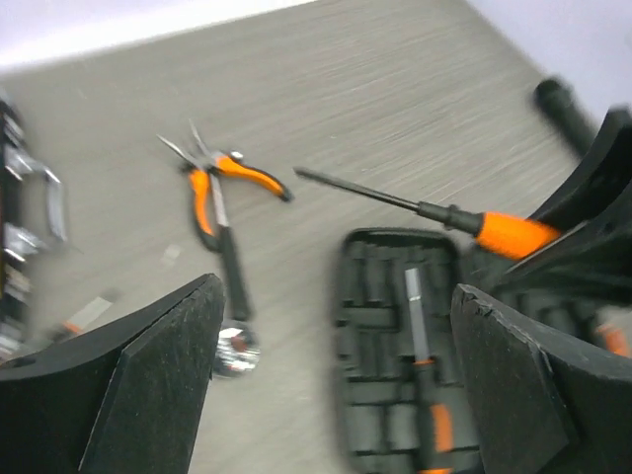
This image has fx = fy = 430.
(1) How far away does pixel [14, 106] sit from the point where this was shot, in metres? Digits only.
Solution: 0.504
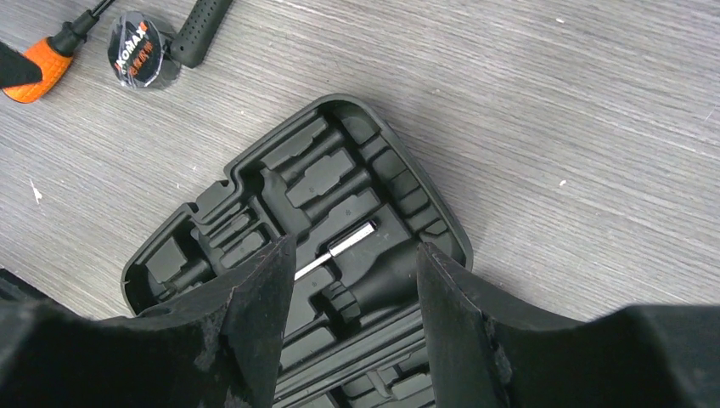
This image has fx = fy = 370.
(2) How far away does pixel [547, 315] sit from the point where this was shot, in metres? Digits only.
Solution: 0.073
